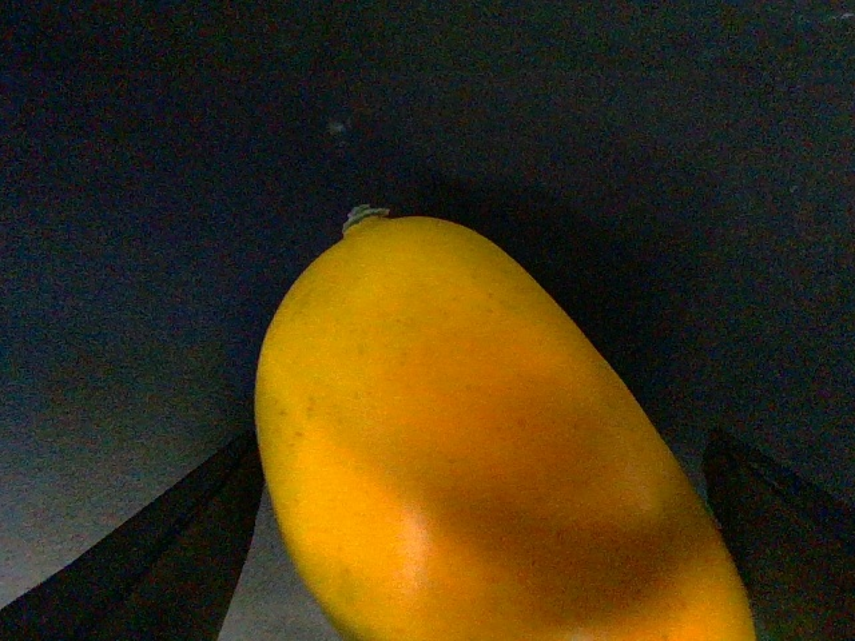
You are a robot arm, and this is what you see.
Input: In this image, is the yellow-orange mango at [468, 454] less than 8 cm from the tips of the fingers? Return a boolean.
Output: True
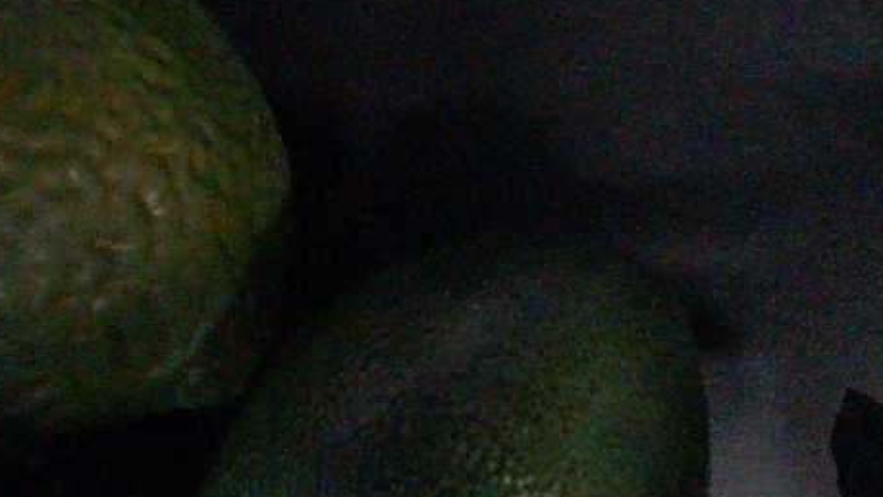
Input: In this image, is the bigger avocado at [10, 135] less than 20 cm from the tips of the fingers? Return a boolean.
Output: True
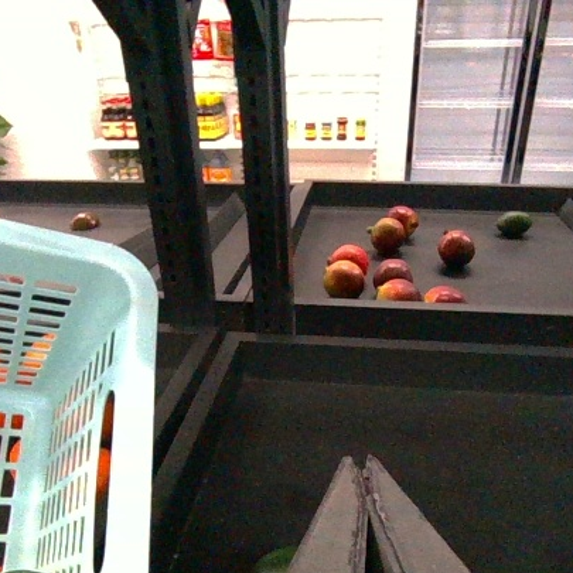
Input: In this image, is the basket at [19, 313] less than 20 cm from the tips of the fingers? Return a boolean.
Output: False
